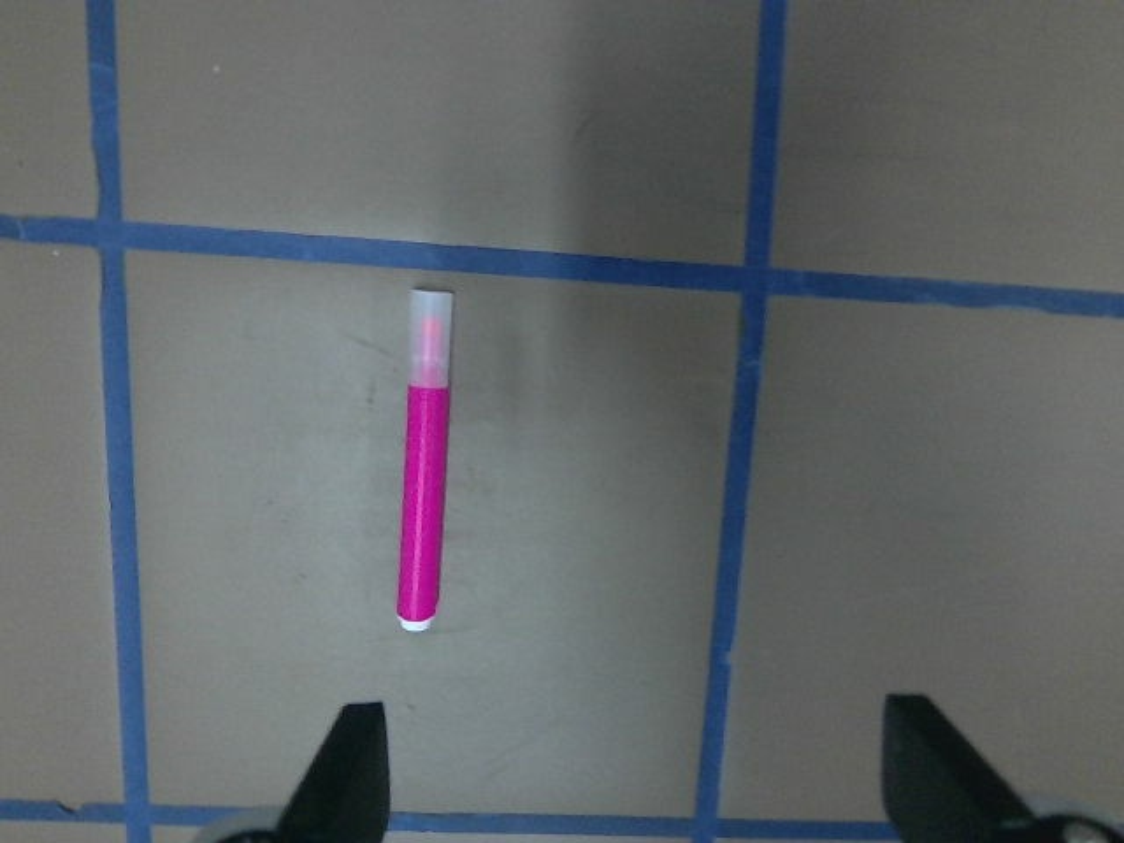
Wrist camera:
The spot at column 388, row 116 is 0 centimetres above the table.
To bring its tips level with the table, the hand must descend 17 centimetres.
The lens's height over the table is 32 centimetres.
